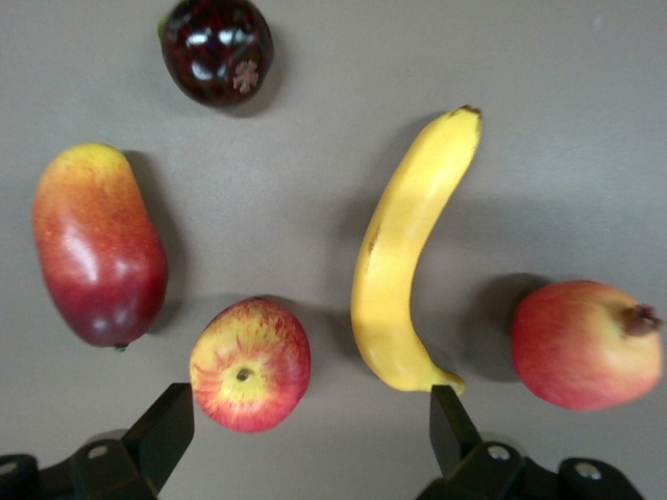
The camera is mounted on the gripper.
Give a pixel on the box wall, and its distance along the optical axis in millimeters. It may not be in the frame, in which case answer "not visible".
not visible

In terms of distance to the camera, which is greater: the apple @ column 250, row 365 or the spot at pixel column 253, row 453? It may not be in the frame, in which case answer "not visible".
The spot at pixel column 253, row 453

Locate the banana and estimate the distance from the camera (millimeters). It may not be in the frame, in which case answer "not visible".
column 401, row 260, 239mm

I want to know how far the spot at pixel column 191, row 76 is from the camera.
215mm

